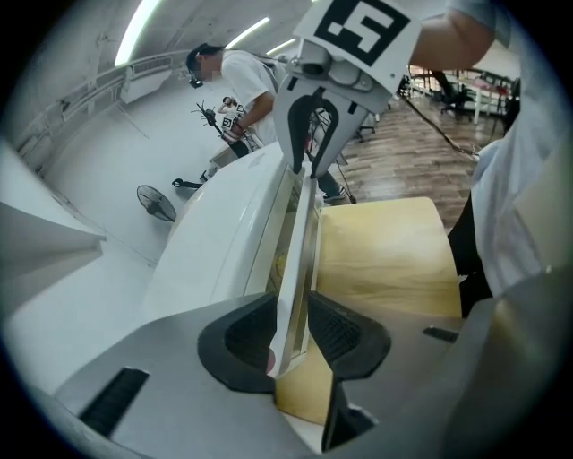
nearest to cam (the bar seen at column 299, row 242|the surface at column 343, row 202) ... The bar seen at column 299, row 242
additional distance the surface at column 174, row 165 beyond the surface at column 204, row 232 ... 187.8 cm
direct distance the surface at column 328, row 245–the bar seen at column 299, row 242 ... 27.9 cm
deeper of the surface at column 341, row 220 and the surface at column 307, row 212 ... The surface at column 341, row 220
Euclidean distance the surface at column 341, row 220 to the surface at column 204, row 232 ... 37.1 cm
the surface at column 238, row 234 vs the surface at column 328, row 245 farther ... The surface at column 328, row 245
